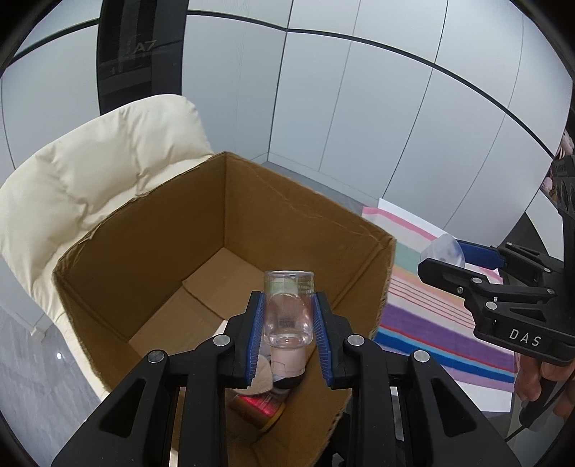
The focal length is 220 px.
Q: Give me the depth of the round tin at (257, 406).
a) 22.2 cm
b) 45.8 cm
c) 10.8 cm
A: a) 22.2 cm
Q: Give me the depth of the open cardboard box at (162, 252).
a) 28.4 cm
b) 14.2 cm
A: a) 28.4 cm
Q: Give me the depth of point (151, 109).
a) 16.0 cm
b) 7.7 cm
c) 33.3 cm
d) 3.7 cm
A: c) 33.3 cm
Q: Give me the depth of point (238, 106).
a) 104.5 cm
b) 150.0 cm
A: a) 104.5 cm
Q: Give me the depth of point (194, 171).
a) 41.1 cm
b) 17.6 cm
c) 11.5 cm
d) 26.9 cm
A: d) 26.9 cm
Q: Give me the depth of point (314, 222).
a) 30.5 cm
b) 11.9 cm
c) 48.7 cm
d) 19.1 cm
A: a) 30.5 cm
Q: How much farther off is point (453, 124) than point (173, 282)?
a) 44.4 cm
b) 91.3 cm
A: a) 44.4 cm
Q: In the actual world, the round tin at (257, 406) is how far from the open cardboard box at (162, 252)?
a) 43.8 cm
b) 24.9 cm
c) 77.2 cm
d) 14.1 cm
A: b) 24.9 cm
